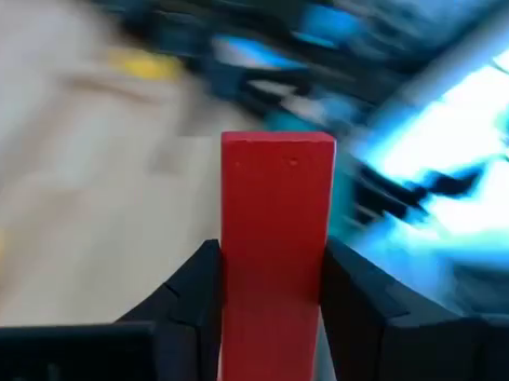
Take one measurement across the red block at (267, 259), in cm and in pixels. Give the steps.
True size ≈ 2.6 cm
Edges: (224, 259), (321, 259)
Size in the image = 321 - 224 = 97 px
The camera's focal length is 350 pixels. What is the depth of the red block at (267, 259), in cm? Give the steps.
Distance from the camera = focal length × true size / size in the image = 350 × 2.6 / 97 = 9.4 cm
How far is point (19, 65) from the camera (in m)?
0.389
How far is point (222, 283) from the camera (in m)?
0.096
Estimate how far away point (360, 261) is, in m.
0.088
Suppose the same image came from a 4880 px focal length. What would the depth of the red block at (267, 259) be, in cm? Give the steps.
Distance from the camera = focal length × true size / size in the image = 4880 × 2.6 / 97 = 130.8 cm
